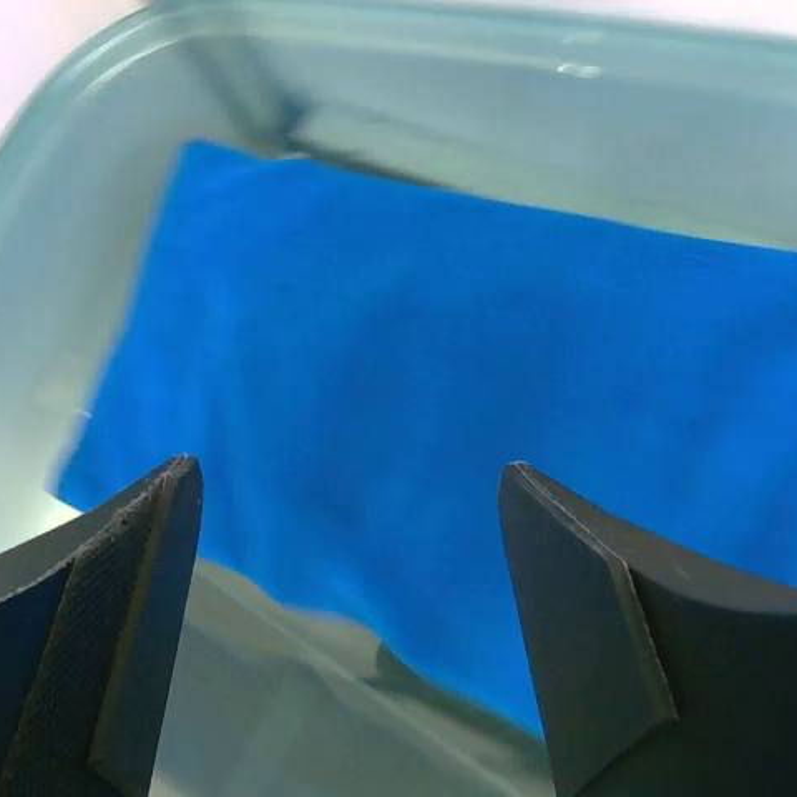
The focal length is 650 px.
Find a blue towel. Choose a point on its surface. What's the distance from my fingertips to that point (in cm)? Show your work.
Where the fingertips would meet: at (350, 482), depth ~ 14.9 cm
Blue towel: at (357, 341), depth ~ 24.8 cm
Forward = object depth - fingertip depth = 24.8 - 14.9 = 9.9 cm
Right of the fingertips ~ 0.1 cm
Down from the fingertips ~ -4.1 cm
Total distance = sqrt(forward**2 + right**2 + down**2) = sqrt(9.9**2 + 0.1**2 + (-4.1)**2) = 10.7 cm
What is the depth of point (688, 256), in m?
0.213
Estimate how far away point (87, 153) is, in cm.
27.3
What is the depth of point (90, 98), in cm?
26.8
